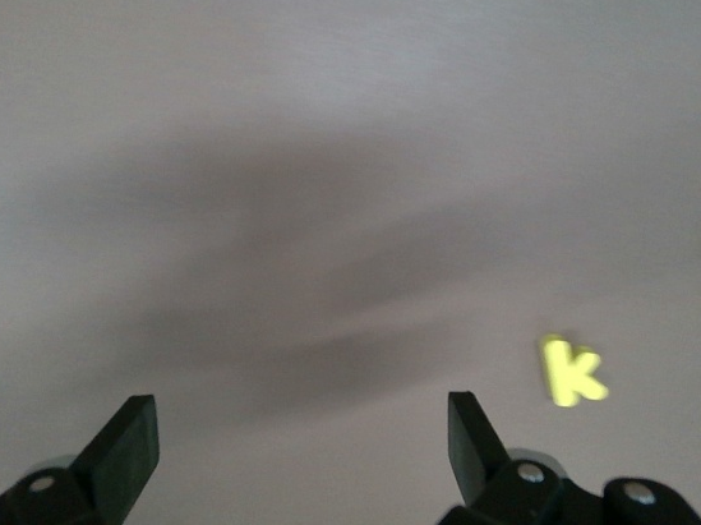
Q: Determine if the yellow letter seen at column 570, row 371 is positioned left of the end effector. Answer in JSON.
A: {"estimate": false}
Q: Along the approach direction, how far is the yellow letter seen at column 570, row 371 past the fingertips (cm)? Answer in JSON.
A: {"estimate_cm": 5.4}
